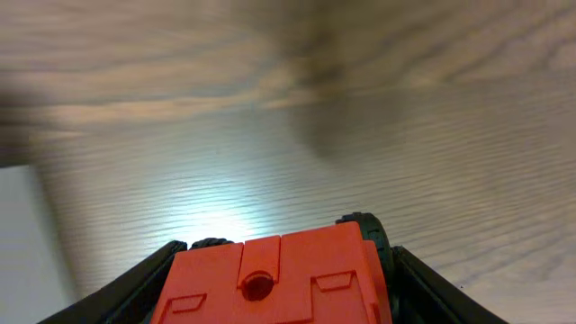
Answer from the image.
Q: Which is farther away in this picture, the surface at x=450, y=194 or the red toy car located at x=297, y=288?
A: The more distant is the surface at x=450, y=194.
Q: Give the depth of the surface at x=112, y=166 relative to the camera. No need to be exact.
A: Its depth is about 24 centimeters.
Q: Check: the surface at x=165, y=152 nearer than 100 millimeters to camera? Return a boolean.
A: False
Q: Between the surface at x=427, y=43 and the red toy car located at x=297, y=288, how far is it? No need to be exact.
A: approx 22 centimeters
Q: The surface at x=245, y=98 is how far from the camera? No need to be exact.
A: Roughly 22 centimeters.
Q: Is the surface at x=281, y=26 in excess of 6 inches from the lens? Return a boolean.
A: True
